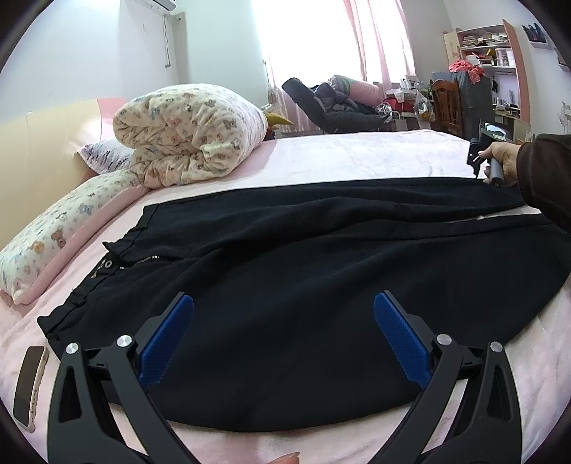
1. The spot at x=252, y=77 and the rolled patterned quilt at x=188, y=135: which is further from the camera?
the spot at x=252, y=77
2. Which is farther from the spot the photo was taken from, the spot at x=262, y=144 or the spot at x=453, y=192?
the spot at x=262, y=144
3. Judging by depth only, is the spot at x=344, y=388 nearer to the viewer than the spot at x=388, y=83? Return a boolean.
true
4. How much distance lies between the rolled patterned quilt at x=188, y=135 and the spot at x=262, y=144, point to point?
~56.7 cm
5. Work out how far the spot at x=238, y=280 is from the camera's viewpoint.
~22.5 cm
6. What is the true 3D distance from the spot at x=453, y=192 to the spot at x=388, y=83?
~236.2 cm
